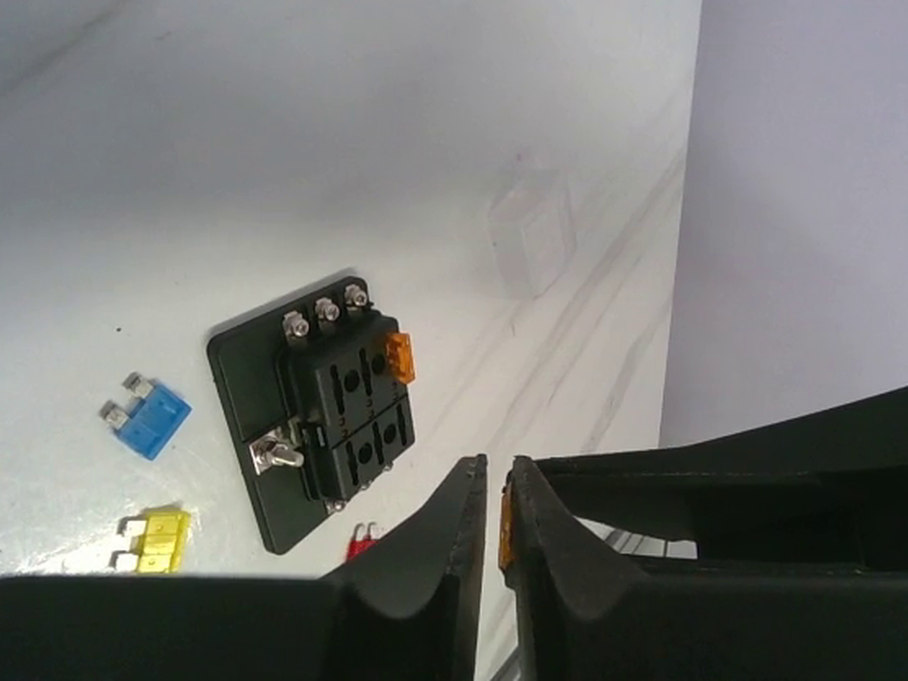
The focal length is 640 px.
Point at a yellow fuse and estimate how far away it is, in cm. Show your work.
Position in the image: (159, 531)
Endpoints: (125, 535), (183, 545)
Size in the image = sqrt((183 - 125)^2 + (545 - 535)^2) = 59 px
True size: about 1.6 cm
Distance = focal length * true size / size in the image = 640 * 1.6 / 59 = 17.4 cm
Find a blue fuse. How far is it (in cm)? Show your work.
Position in the image: (144, 428)
Endpoints: (124, 443), (164, 388)
Size in the image = sqrt((164 - 124)^2 + (443 - 388)^2) = 68 px
True size: about 1.8 cm
Distance = focal length * true size / size in the image = 640 * 1.8 / 68 = 16.9 cm
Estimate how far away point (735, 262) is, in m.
0.670
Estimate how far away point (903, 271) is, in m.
0.609
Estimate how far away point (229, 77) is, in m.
0.185
